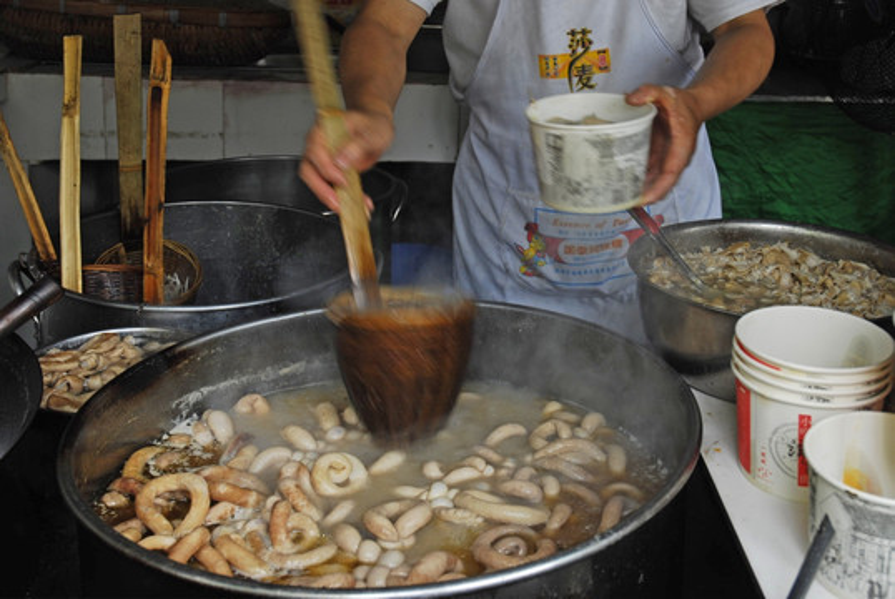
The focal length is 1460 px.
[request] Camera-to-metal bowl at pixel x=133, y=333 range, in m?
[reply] Looks like 1.77 m.
